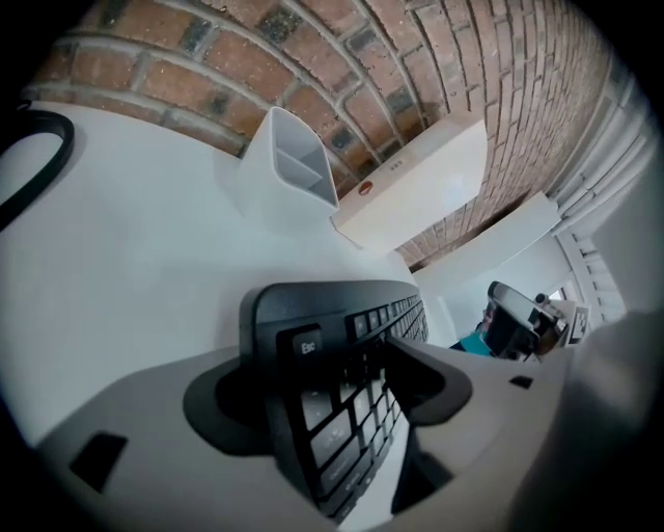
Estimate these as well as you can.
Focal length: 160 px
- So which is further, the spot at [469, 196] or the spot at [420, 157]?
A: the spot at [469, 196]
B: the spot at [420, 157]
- A
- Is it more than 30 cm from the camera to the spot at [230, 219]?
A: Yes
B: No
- B
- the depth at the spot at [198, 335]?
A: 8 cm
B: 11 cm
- A
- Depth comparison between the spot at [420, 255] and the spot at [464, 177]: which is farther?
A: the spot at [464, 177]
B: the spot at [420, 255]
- B
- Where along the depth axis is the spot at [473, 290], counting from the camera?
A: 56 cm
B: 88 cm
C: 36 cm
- B
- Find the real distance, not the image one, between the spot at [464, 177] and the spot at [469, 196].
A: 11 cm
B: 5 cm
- A
